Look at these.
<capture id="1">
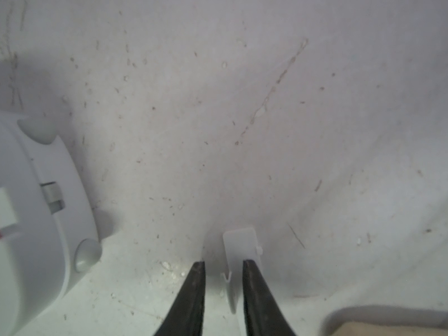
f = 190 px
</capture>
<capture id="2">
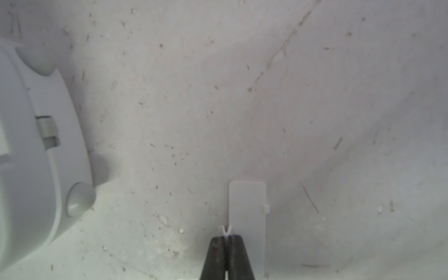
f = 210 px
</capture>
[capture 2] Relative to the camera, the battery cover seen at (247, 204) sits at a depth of 0.099 metres.
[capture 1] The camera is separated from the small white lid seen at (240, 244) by 0.099 metres.
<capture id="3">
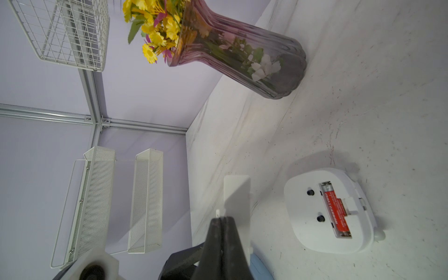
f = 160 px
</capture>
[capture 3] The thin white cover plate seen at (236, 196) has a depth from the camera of 0.098 metres.
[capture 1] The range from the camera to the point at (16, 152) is 0.077 metres.
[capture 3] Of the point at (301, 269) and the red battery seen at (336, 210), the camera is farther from the point at (301, 269).
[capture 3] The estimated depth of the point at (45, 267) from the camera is 0.481 metres.
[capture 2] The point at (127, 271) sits 0.112 metres from the camera.
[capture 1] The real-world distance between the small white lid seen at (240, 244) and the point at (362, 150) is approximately 0.072 metres.
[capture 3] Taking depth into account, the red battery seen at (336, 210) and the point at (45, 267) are 0.794 metres apart.
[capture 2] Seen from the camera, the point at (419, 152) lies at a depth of 0.088 metres.
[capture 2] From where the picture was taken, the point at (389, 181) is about 0.091 metres away.
